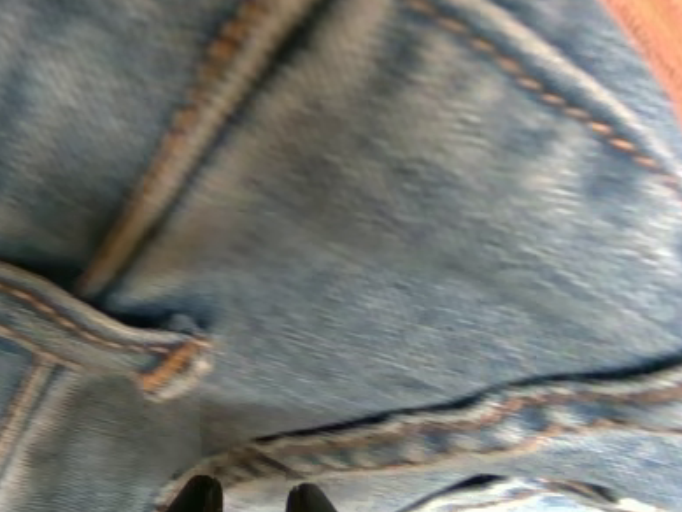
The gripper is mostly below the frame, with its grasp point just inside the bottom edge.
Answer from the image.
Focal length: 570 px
Would you say the jeans at pixel (265, 239) is less than 1 inch from the gripper's fingertips? (Y/N) N
